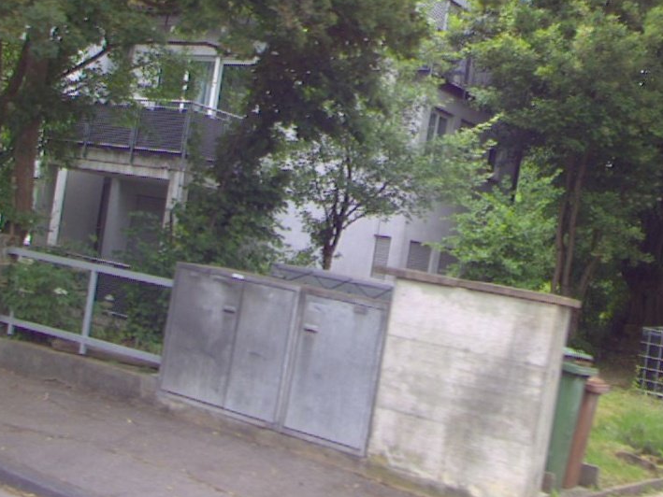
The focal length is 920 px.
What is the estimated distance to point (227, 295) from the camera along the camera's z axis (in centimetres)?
739

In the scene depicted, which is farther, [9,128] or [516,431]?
[9,128]

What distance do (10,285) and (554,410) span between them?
5.35 meters

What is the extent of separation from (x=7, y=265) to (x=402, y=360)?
14.1 ft

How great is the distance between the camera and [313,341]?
6.91 metres

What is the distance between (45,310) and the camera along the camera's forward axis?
871 cm

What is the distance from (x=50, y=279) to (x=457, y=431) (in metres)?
4.26

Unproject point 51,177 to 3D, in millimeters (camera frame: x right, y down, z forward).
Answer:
(-5389, -1309, 17887)

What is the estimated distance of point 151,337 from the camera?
395 inches

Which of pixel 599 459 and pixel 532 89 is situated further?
pixel 532 89

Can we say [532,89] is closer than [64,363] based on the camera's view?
No

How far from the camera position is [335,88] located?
377 inches

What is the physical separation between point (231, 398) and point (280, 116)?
173 inches

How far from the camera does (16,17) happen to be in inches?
289

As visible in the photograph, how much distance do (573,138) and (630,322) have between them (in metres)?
8.78

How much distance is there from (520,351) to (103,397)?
149 inches

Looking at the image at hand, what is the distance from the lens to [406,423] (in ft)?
21.2

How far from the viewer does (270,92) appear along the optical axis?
33.3 ft

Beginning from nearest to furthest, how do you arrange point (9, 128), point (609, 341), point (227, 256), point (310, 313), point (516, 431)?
point (516, 431) → point (310, 313) → point (9, 128) → point (227, 256) → point (609, 341)

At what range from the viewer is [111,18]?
767 cm

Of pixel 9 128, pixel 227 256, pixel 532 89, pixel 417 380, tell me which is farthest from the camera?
pixel 532 89

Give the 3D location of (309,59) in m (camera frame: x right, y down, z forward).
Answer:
(-0.23, -1.93, 9.80)

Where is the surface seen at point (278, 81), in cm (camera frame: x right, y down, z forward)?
(-57, -174, 1006)
